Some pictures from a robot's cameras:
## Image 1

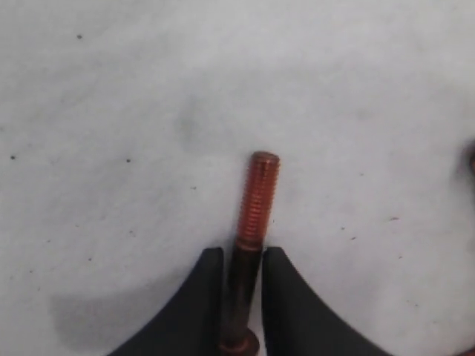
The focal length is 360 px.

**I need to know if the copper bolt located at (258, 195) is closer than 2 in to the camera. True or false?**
False

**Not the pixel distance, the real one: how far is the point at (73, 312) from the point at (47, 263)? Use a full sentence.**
Taking depth into account, the point at (73, 312) and the point at (47, 263) are 0.9 in apart.

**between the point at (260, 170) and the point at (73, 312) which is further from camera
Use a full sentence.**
From the camera's viewpoint, the farther of the point at (260, 170) and the point at (73, 312) is the point at (73, 312).

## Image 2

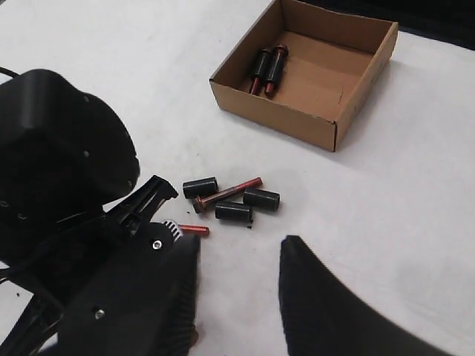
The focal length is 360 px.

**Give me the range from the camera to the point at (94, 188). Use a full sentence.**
The camera sees the point at (94, 188) at a depth of 6.6 in.

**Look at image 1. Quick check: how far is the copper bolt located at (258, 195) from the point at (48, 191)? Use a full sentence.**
distance from the copper bolt located at (258, 195) to the point at (48, 191) is roughly 2.5 in

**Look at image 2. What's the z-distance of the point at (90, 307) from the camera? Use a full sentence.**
Relative to the camera, the point at (90, 307) sits at a depth of 6.8 in.

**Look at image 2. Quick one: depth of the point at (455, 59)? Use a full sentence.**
The camera depth at the point at (455, 59) is 15.8 in.

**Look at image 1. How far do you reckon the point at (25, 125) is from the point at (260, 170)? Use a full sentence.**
From the point at (25, 125) to the point at (260, 170) it is 2.7 in.

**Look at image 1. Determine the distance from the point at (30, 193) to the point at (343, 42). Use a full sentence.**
The distance of the point at (30, 193) from the point at (343, 42) is about 4.1 in.

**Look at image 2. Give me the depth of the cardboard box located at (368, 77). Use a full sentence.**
The camera sees the cardboard box located at (368, 77) at a depth of 14.3 in.

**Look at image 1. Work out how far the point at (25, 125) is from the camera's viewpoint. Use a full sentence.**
The point at (25, 125) appears at a camera distance of 4.1 in.

